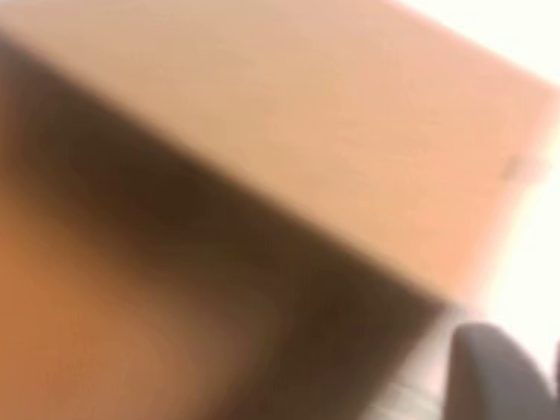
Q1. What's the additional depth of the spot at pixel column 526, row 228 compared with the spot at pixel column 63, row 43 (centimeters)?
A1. 26.2

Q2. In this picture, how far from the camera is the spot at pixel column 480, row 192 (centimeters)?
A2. 49.9

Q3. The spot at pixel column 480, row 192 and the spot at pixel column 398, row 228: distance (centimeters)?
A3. 8.4

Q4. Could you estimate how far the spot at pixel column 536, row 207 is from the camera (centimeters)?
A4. 71.6

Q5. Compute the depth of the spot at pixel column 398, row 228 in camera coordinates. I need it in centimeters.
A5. 43.5

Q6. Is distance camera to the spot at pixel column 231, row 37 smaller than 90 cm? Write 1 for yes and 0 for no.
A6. 1

